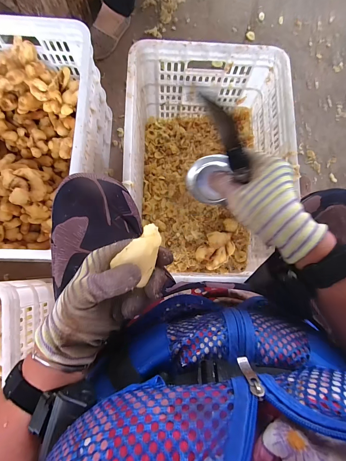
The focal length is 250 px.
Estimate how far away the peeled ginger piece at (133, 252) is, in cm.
24.7
